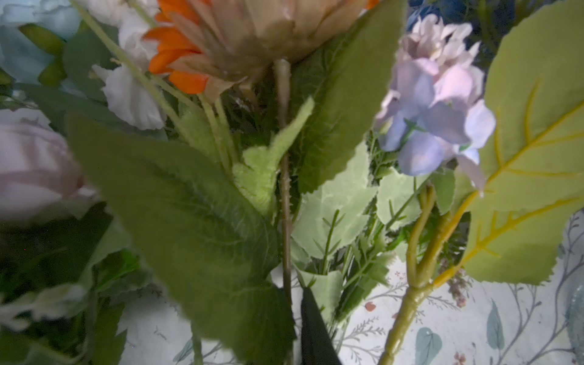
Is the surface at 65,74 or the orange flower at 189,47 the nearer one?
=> The orange flower at 189,47 is closer.
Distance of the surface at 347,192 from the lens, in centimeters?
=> 9.3 centimeters from the camera.
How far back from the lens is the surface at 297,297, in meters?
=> 0.149 meters or so.
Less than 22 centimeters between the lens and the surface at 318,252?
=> yes
